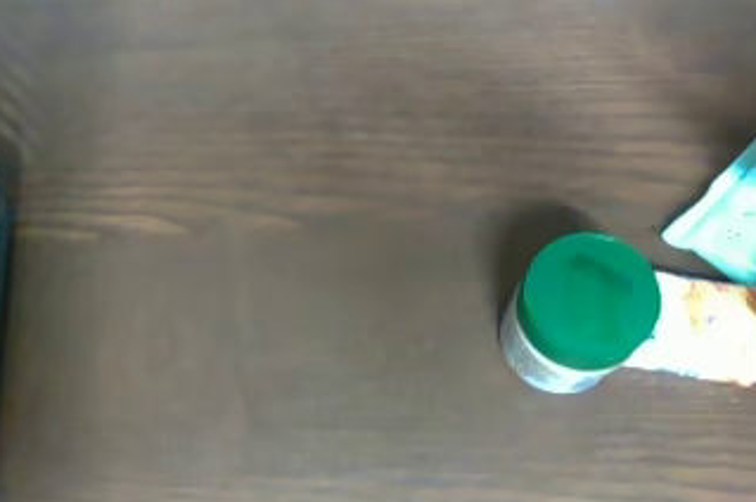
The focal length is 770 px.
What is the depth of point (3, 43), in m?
0.56
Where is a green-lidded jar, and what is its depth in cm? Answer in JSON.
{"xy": [584, 311], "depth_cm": 36.7}
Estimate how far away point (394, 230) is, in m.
0.48
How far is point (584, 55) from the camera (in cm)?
50.9
